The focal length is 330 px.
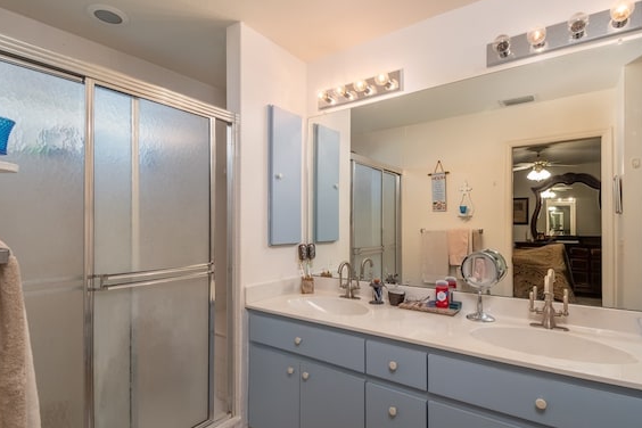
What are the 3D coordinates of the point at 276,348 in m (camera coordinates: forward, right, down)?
(1.87, -0.25, 0.76)

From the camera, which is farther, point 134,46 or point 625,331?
point 134,46

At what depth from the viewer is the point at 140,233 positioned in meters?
1.73

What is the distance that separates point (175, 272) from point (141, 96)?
3.03ft

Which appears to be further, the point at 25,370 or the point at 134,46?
the point at 134,46

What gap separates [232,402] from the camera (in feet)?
6.57

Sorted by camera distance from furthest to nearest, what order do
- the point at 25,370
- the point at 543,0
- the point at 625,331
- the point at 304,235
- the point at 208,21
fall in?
the point at 304,235, the point at 208,21, the point at 543,0, the point at 625,331, the point at 25,370

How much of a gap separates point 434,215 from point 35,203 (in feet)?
6.27

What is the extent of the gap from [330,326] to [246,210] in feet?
2.90

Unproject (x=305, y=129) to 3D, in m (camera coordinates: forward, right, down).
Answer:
(2.49, -0.11, -0.63)

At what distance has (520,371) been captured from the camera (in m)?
1.14

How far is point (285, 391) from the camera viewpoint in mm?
1808

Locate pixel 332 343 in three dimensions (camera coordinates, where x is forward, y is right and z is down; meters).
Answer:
(1.62, 0.06, 0.63)

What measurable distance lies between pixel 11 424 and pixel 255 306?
1359mm

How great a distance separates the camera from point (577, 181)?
151 centimetres

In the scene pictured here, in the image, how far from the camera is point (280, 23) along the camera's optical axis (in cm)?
203

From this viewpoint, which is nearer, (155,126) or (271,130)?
(155,126)

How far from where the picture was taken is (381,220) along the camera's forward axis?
217 cm

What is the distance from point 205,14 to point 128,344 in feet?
6.04

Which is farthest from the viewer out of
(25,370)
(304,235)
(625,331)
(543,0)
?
(304,235)

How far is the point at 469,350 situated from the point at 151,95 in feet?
6.15

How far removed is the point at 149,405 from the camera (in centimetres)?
174

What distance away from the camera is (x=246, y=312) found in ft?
6.68
